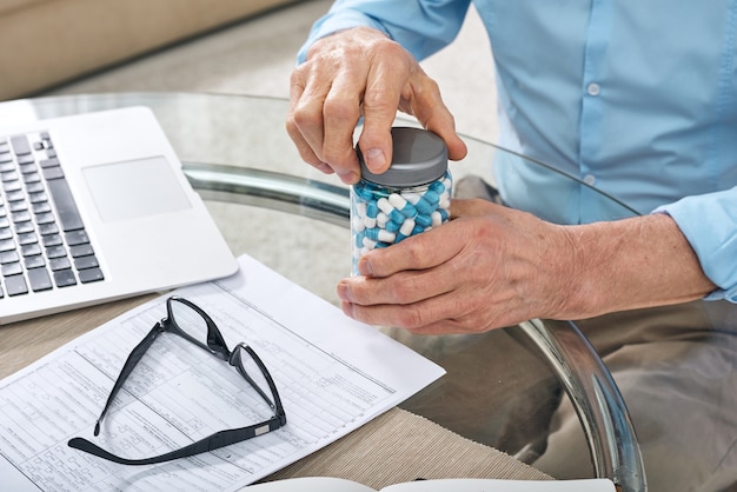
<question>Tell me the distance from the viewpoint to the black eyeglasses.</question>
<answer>That's 106.2 centimetres.</answer>
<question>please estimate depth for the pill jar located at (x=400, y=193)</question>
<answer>Looks like 100.5 centimetres.</answer>
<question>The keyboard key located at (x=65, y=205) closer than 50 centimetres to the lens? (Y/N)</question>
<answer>N</answer>
